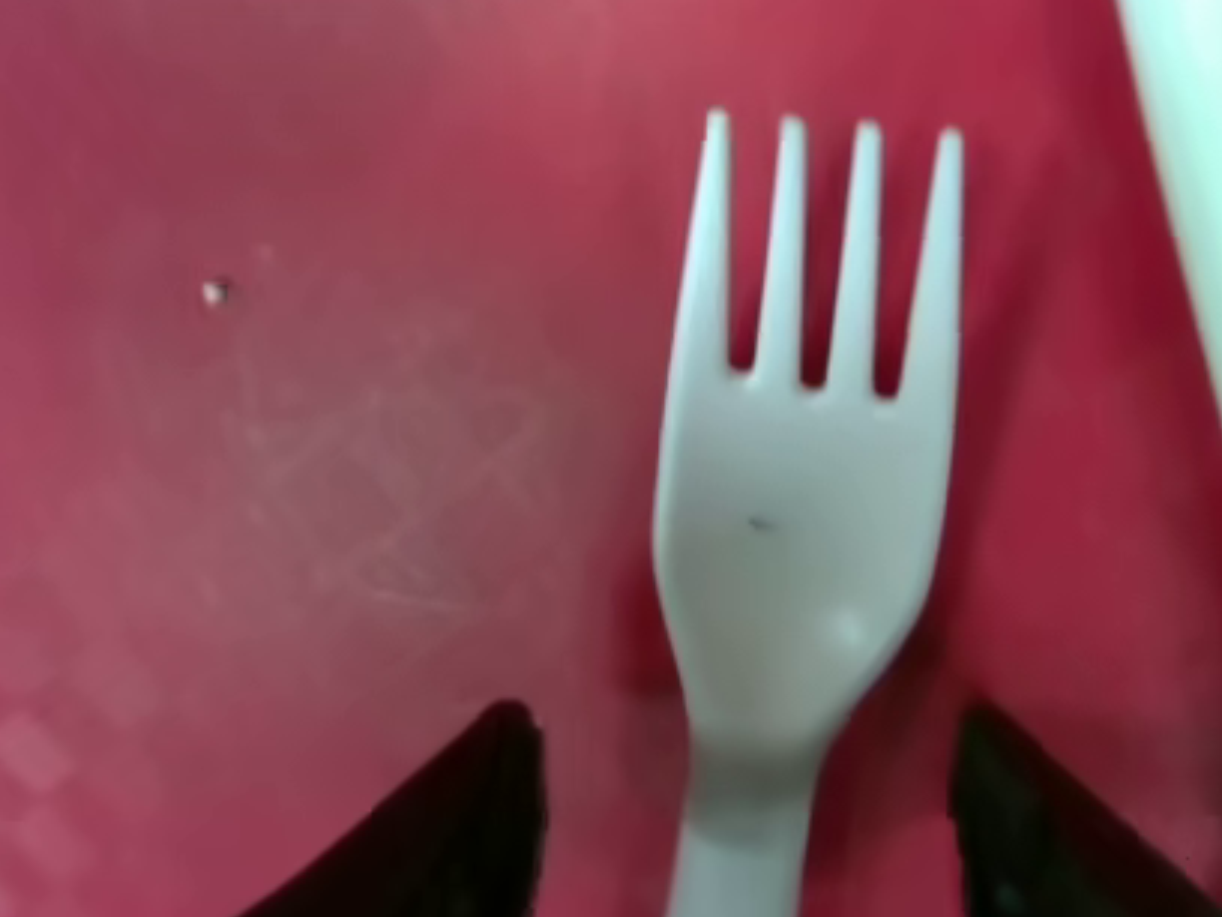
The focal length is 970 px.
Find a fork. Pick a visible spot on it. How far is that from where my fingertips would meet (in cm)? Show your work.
Where the fingertips would meet: at (742, 747), depth ≈ 9.5 cm
Fork: at (804, 468), depth ≈ 8.3 cm
Forward = object depth − fingertip depth = 8.3 − 9.5 = -1.2 cm
Right of the fingertips ≈ 0.5 cm
Down from the fingertips ≈ -2.8 cm
Distance = √(forward² + right² + down²) = √((-1.2)² + 0.5² + (-2.8)²) = 3.1 cm
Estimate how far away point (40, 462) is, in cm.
11.4
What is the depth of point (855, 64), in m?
0.08
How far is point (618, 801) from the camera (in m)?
0.11
